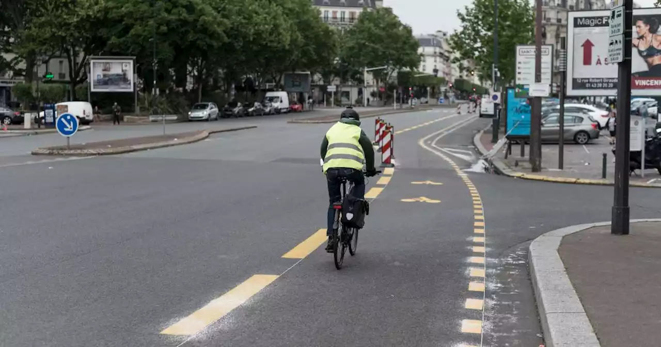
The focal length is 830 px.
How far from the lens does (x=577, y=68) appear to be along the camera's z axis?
23.1 metres

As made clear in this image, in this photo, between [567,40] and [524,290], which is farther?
[567,40]

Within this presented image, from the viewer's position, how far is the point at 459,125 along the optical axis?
190ft

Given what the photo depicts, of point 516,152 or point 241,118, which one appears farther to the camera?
point 241,118

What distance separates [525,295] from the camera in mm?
7434

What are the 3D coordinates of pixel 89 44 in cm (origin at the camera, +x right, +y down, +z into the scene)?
(-1838, -981, 6309)

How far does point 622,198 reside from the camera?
396 inches

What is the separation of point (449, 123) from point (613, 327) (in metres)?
56.4

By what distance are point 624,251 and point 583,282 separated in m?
1.86

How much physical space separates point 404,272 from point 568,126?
28247 mm

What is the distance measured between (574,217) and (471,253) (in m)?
4.07

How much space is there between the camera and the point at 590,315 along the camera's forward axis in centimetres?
596

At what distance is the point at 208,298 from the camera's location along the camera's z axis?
700 centimetres

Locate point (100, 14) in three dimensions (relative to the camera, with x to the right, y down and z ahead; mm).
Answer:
(-16300, -11313, 58844)

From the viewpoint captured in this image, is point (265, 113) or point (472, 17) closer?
point (472, 17)

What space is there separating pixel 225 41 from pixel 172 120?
7.02 m

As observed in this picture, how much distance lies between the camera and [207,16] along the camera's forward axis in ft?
193

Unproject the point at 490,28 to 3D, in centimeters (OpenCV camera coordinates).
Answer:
(1052, -950, 5438)

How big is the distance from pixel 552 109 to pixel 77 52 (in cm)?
3909

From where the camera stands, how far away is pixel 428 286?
7.67 meters

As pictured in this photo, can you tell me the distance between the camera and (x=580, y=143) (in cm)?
3497

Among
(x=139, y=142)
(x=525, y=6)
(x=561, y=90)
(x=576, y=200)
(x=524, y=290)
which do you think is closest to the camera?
(x=524, y=290)

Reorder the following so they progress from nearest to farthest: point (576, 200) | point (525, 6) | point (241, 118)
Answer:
point (576, 200) → point (525, 6) → point (241, 118)
